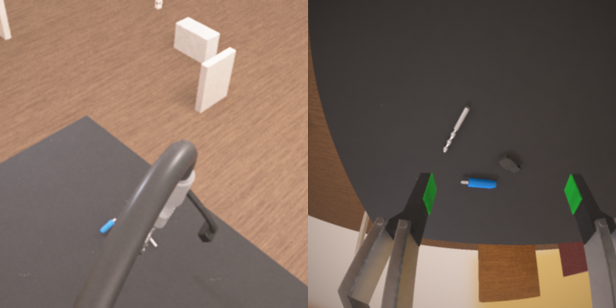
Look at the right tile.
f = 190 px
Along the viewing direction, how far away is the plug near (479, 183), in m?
About 0.262 m.
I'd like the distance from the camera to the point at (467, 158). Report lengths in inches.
About 9.3 in.
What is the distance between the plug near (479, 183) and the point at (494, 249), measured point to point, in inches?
About 92.2 in.
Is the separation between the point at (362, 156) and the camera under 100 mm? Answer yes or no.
No.
